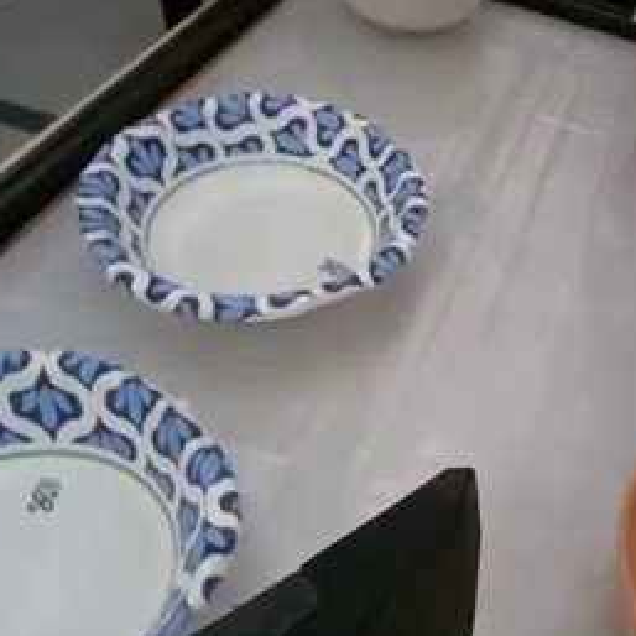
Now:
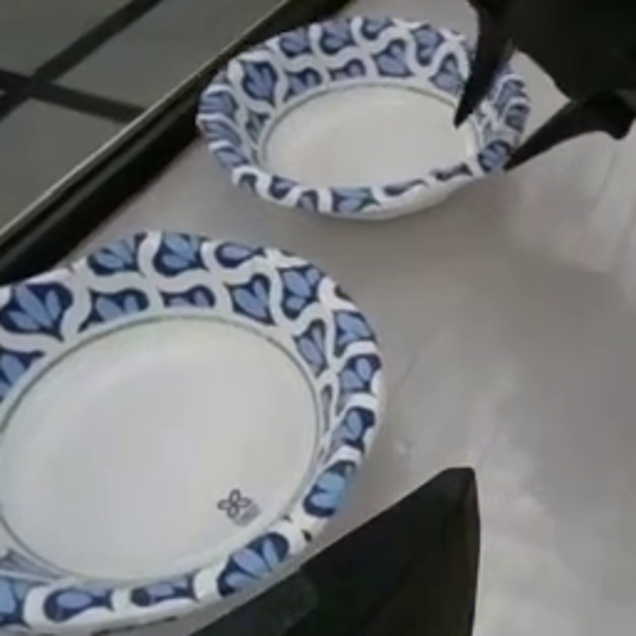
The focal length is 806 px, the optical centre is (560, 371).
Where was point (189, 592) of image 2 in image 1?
out of view
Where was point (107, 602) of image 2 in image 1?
out of view
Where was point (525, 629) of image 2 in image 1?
out of view
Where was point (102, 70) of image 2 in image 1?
out of view
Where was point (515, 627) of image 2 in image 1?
out of view
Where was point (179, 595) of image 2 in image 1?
out of view
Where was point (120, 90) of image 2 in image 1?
out of view
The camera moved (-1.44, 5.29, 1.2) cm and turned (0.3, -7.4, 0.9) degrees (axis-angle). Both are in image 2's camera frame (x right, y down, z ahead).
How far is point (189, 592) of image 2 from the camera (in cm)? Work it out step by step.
In image 1: out of view, so can't triangulate
Depth ~ 27.9 cm
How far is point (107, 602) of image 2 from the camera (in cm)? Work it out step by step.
In image 1: out of view, so can't triangulate
Depth ~ 27.3 cm
